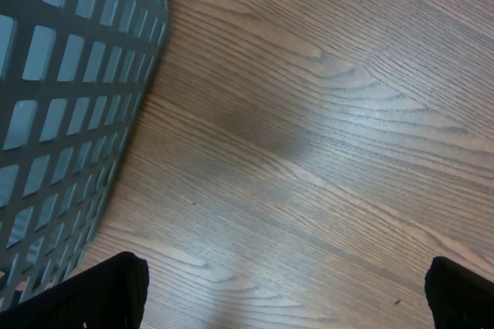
<question>To line the hand up with the grey plastic basket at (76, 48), how far left or right, and how far up or down?</question>
<answer>Left: 11.3cm / up: 5.9cm.</answer>
<question>How far away along the pointing direction is the grey plastic basket from the gripper fingertips?</question>
<answer>10.1cm.</answer>
